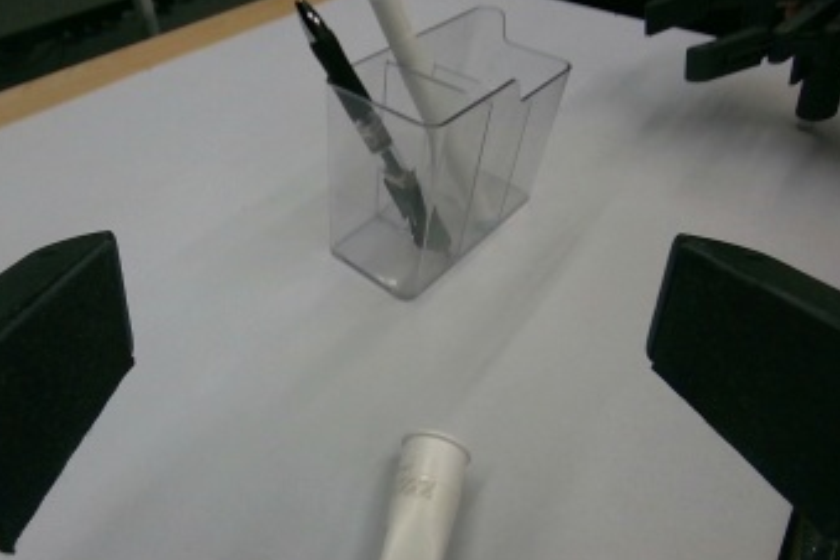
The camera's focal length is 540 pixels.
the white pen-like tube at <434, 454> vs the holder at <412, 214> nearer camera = the white pen-like tube
